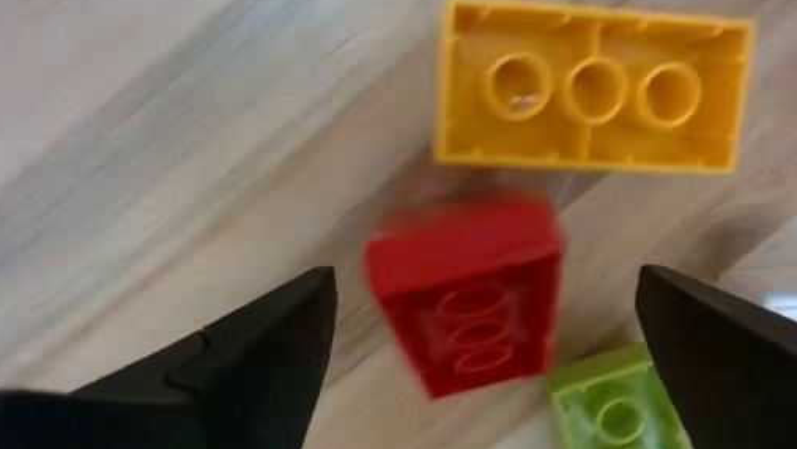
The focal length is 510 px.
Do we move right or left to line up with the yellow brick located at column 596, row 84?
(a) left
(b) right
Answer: b
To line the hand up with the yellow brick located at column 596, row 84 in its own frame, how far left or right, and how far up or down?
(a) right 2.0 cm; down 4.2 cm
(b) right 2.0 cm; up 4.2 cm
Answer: b
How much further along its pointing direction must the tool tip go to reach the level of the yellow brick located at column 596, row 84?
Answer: 0.8 cm
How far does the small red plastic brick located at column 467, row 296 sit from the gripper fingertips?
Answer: 1.6 cm
